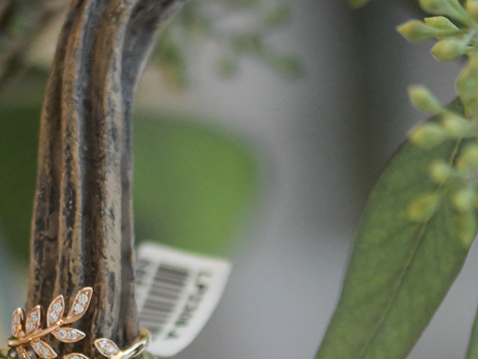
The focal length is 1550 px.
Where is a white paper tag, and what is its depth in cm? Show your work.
Position in the image: (176, 294)
Endpoints: (167, 356), (183, 251)
Size in the image = sqrt((183 - 167)^2 + (356 - 251)^2) = 106 px
Physical size: about 1.4 cm
Depth = focal length * physical size / size in the image = 1550 * 1.4 / 106 = 20.5 cm
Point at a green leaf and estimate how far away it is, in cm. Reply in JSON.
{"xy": [365, 329], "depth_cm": 18.0}
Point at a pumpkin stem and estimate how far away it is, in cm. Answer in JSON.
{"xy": [94, 240], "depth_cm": 18.3}
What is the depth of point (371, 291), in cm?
18.0
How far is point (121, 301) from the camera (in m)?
0.18
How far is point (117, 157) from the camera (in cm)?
18.5
